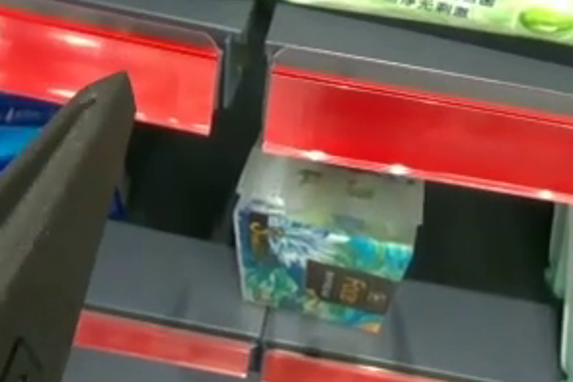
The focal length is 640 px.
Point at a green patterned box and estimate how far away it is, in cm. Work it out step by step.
Position in the image: (326, 221)
Edge pixels: (235, 217), (409, 260)
Size in pixels = sqrt((409 - 235)^2 + (260 - 217)^2) = 179 px
Physical size: about 13.1 cm
Depth = focal length * physical size / size in pixels = 640 * 13.1 / 179 = 46.8 cm
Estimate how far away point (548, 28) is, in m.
0.25
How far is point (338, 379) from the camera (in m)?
0.60
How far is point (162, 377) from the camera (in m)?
0.69
